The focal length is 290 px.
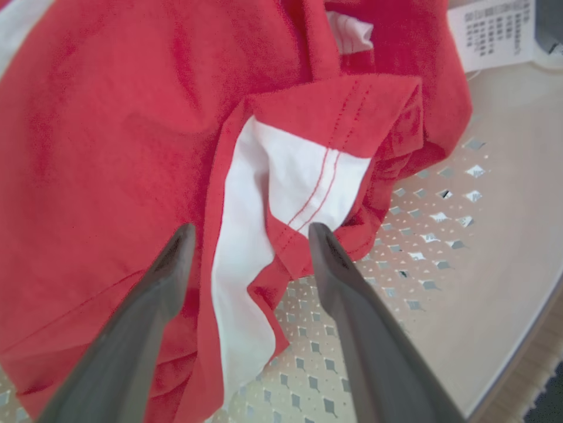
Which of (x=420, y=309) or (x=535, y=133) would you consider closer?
(x=535, y=133)

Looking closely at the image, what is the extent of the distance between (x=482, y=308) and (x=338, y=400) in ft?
0.26

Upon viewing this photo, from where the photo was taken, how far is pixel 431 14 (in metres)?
0.10

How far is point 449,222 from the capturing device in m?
0.15

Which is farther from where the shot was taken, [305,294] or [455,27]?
[305,294]

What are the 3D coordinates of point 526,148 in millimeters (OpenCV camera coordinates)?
(95, -24, 119)

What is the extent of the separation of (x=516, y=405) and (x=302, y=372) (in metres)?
0.10

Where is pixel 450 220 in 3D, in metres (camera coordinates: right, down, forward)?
(0.083, 0.005, 0.149)

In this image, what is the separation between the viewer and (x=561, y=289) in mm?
108

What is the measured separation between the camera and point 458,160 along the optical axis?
0.14m

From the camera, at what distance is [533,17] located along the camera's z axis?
9.6 cm

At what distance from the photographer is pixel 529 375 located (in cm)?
10.1

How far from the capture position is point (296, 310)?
18.9 centimetres

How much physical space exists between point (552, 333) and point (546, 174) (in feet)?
0.19

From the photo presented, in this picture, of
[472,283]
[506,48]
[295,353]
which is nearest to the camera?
[506,48]

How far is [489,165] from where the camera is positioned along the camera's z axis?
0.13 meters

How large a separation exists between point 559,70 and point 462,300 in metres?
0.09
